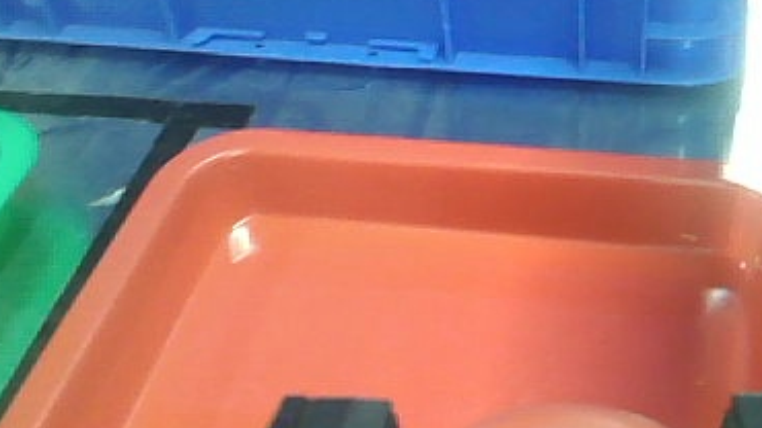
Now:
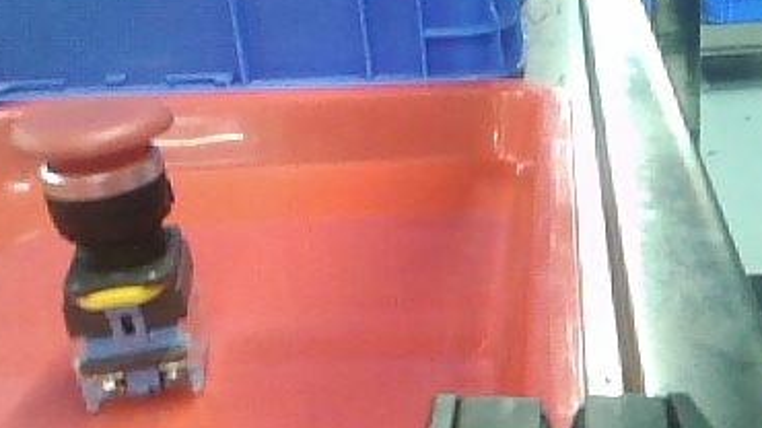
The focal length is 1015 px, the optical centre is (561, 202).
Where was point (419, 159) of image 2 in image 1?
[641, 245]
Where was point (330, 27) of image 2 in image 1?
[545, 16]
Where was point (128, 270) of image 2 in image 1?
out of view
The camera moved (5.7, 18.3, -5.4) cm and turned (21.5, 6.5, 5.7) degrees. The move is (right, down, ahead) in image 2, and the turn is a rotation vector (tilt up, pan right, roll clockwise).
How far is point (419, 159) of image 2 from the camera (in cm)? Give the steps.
In image 1: (641, 245)
Lens distortion: small
Corrected for the turn = (641, 245) rotated by (-21.5, -6.5, -5.7) degrees = (551, 648)
Parallax in y = 648 − 159 = 489 px
Pixels from centre = 648 − 202 = 446 px
Depth = (focal length × move down − pixels from centre × move ahead) / parallax = (1015 × 18.3 − 446 × (-5.4)) / 489 = (18574.5 − (-2408.4)) / 489 = 20982.9 / 489 = 42.9 cm
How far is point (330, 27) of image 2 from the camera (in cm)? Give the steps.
In image 1: (545, 16)
Lens distortion: small
Corrected for the turn = (545, 16) rotated by (-21.5, -6.5, -5.7) degrees = (428, 410)
Parallax in y = 410 − 27 = 383 px
Pixels from centre = 410 − 202 = 208 px
Depth = (focal length × move down − pixels from centre × move ahead) / parallax = (1015 × 18.3 − 208 × (-5.4)) / 383 = (18574.5 − (-1123.2)) / 383 = 19697.7 / 383 = 51.4 cm
